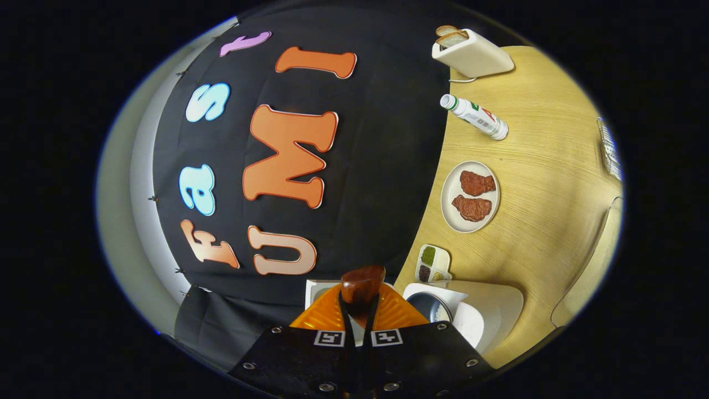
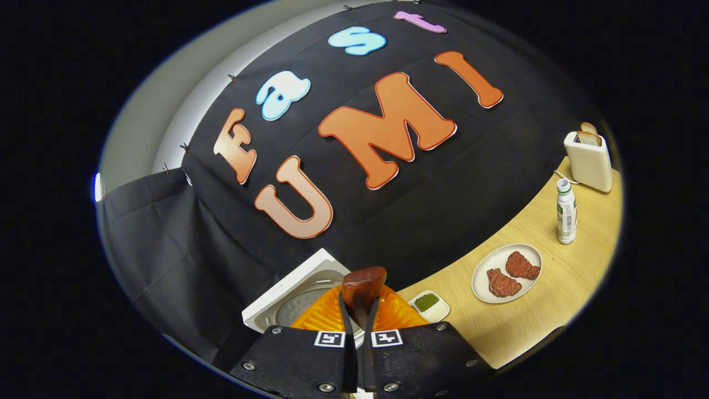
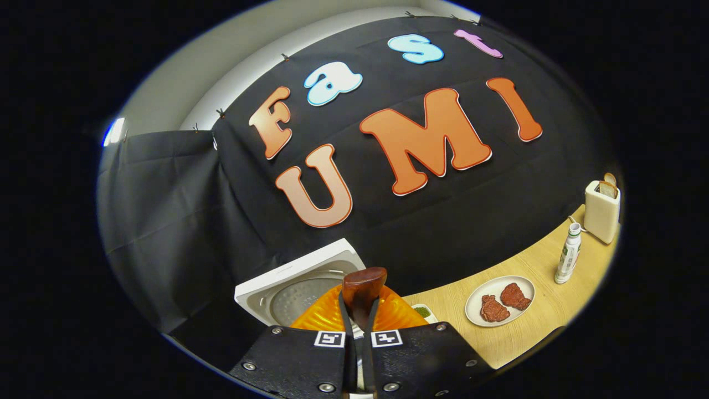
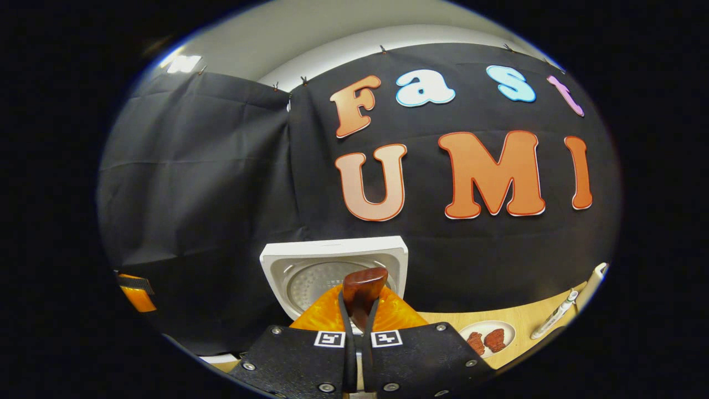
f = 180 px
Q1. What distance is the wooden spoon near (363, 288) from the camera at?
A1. Roughly 10.5 cm.

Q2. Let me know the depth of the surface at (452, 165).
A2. Roughly 52.3 cm.

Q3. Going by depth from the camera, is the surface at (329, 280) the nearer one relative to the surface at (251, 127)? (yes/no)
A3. Yes.

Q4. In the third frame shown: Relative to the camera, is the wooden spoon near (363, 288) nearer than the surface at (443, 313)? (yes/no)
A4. Yes.

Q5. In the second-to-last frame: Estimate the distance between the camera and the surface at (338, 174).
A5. Roughly 63.5 cm.

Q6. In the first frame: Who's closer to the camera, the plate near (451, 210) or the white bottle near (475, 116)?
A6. The white bottle.

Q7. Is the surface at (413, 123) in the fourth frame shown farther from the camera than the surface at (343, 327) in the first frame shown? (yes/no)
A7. Yes.

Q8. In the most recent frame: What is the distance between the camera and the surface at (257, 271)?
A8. Roughly 65.0 cm.

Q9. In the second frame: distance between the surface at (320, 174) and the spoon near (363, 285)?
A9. Roughly 54.8 cm.

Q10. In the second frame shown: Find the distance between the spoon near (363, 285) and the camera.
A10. Roughly 10.2 cm.

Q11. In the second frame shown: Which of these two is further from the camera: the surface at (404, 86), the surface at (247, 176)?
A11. The surface at (247, 176).

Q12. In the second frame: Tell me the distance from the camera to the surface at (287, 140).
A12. Roughly 58.6 cm.

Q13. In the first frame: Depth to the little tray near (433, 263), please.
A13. Roughly 53.3 cm.

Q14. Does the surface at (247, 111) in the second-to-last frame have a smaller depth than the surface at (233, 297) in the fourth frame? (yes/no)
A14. No.

